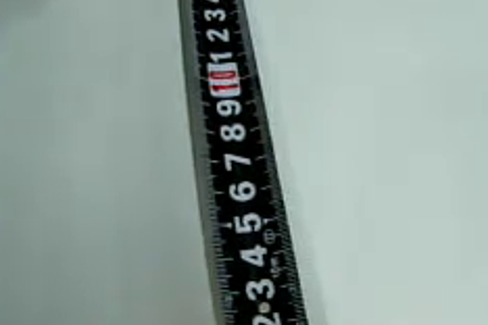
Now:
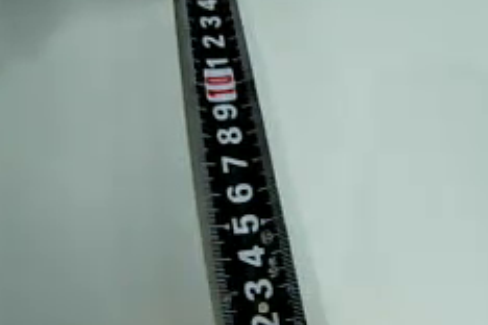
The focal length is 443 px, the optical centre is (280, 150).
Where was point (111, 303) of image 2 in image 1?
[102, 251]
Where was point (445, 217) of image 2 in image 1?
[431, 177]
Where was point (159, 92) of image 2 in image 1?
[158, 51]
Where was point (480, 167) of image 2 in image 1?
[466, 131]
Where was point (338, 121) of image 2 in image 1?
[330, 82]
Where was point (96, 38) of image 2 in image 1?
[99, 1]
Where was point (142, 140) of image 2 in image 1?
[140, 95]
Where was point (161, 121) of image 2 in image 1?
[159, 78]
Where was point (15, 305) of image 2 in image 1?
[8, 254]
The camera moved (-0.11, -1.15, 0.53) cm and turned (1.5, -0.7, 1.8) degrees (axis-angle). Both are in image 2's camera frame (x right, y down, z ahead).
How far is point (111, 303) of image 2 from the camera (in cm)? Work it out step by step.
Match in image 1: (102, 251)
Lens distortion: too large to triangulate
Depth by eye ~ 13.7 cm
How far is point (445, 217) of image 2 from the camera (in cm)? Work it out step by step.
Match in image 1: (431, 177)
Lens distortion: too large to triangulate
Depth by eye ~ 14.2 cm
